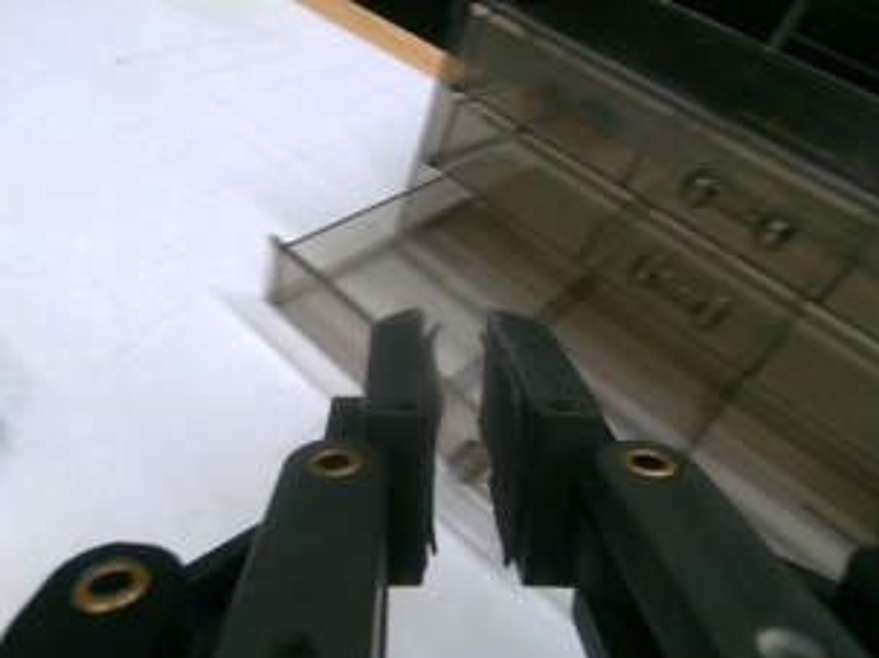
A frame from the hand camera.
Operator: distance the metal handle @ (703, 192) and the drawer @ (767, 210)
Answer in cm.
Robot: 1.9 centimetres
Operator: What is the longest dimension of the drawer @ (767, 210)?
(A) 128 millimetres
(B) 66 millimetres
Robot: (B) 66 millimetres
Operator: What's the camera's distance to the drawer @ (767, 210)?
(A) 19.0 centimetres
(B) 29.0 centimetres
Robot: (A) 19.0 centimetres
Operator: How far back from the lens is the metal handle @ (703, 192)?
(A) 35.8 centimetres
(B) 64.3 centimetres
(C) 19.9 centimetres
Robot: (C) 19.9 centimetres
